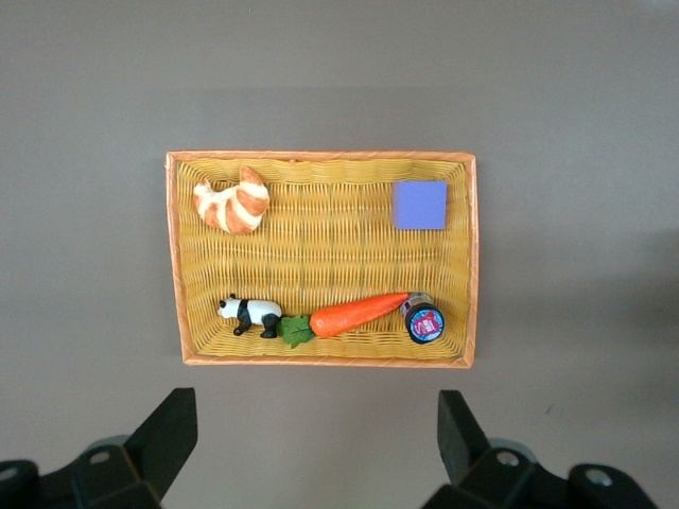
Do you know how far the fingertips are from the light orange-yellow woven basket at (x=324, y=159)?
A: 18.9 centimetres
B: 40.9 centimetres
=> B: 40.9 centimetres
